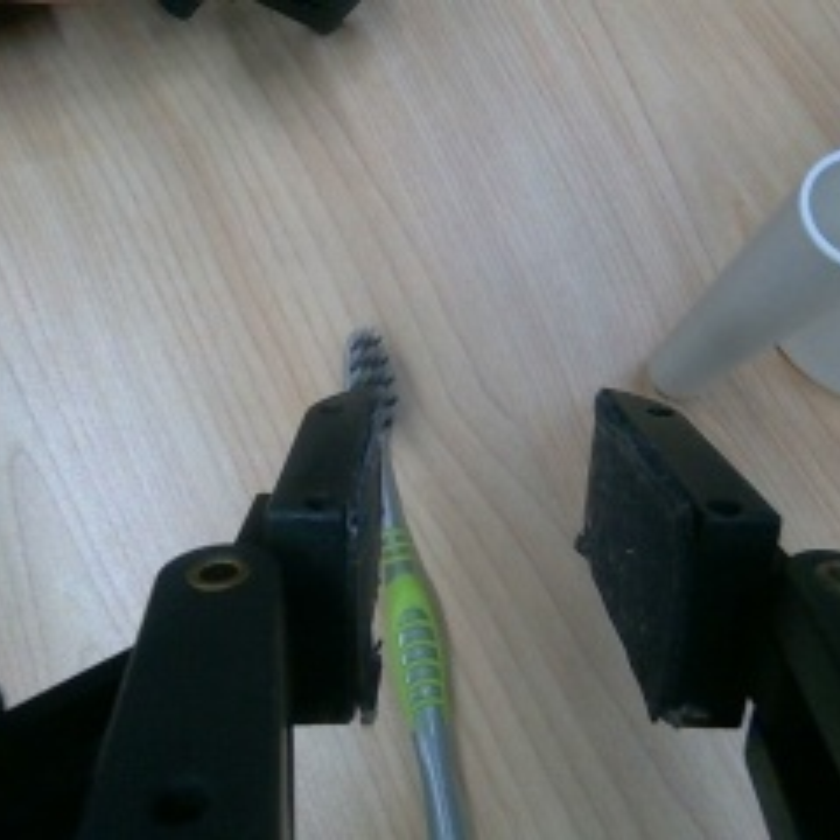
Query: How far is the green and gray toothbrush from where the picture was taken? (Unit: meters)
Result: around 0.192 m
